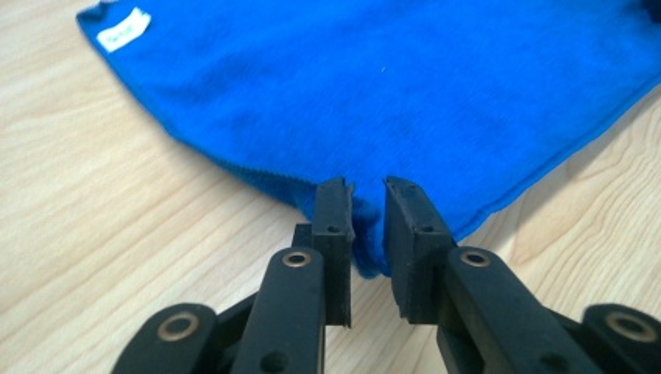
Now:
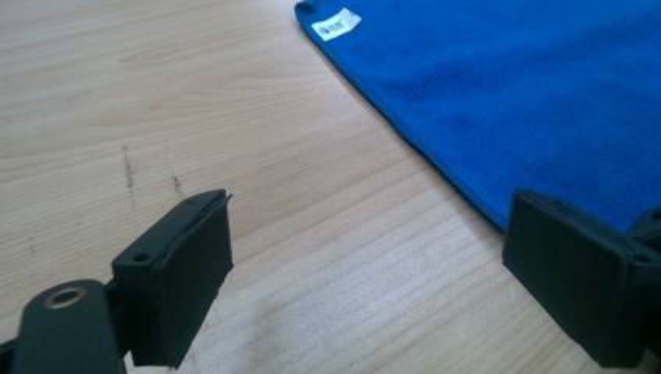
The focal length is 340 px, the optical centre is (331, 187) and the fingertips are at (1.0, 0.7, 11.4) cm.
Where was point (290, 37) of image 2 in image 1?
[83, 57]
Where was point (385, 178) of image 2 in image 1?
[175, 203]
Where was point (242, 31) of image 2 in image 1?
[26, 61]
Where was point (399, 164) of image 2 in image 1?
[191, 183]
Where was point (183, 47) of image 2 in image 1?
out of view
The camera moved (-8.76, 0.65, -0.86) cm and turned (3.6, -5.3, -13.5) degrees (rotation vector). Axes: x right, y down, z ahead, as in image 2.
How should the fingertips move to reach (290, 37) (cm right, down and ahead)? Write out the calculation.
Match in image 1: (83, 57)
Lens distortion: small
Corrected for the turn = (83, 57) rotated by (-3.6, 5.3, 13.5) degrees = (164, 41)
Disparity in x = 164 - 290 = -126 px
Pixels from centre = 164 - 331 = -167 px
Depth = (focal length · move right - pixels from centre · move ahead) / disparity = (340 · (-8.76) - (-167) · (-0.86)) / (-126) = (-2978.4 - 143.62) / (-126) = -3122.02 / (-126) = 24.8 cm
Right of the camera = (x - centre x) · depth / focal length = (290 - 331) · 24.8 / 340 = -3.0 cm
Down from the camera = (y - centre y) · depth / focal length = (37 - 187) · 24.8 / 340 = -10.9 cm
From the fingertips = (right, down, depth) - fingertips = (-3.0, -10.9, 24.8) - (1.0, 0.7, 11.4) = (-4.0, -11.6, 13.4) cm
Between the fingers? no
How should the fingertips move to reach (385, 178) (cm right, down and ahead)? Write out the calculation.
Match in image 1: (175, 203)
Lens distortion: small
Corrected for the turn = (175, 203) rotated by (-3.6, 5.3, 13.5) degrees = (209, 191)
Disparity in x = 209 - 385 = -176 px
Pixels from centre = 209 - 331 = -122 px
Depth = (focal length · move right - pixels from centre · move ahead) / disparity = (340 · (-8.76) - (-122) · (-0.86)) / (-176) = (-2978.4 - 104.92) / (-176) = -3083.32 / (-176) = 17.5 cm
Right of the camera = (x - centre x) · depth / focal length = (385 - 331) · 17.5 / 340 = 2.8 cm
Down from the camera = (y - centre y) · depth / focal length = (178 - 187) · 17.5 / 340 = -0.5 cm
From the fingertips = (right, down, depth) - fingertips = (2.8, -0.5, 17.5) - (1.0, 0.7, 11.4) = (1.8, -1.2, 6.1) cm
Between the fingers? no
